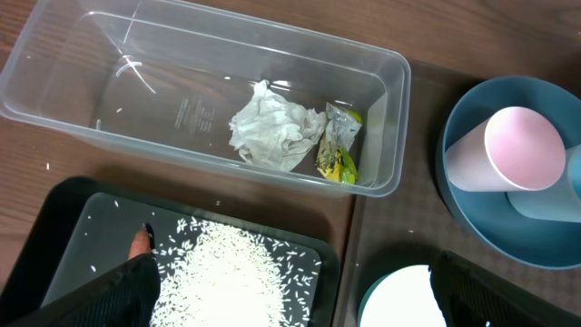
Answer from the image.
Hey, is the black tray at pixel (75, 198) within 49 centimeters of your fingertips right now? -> Yes
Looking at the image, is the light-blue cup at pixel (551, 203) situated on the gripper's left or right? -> Right
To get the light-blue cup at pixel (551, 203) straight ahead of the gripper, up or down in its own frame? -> Down
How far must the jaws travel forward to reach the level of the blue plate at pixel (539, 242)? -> 17.4 centimeters
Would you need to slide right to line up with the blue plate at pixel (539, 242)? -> Yes
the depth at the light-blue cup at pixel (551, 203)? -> 27.9 centimeters
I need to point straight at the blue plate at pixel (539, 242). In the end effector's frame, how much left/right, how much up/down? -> Right 26.5 centimeters, down 14.1 centimeters
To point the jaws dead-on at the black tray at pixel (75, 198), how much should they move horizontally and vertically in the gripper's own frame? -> Left 21.2 centimeters, down 8.4 centimeters
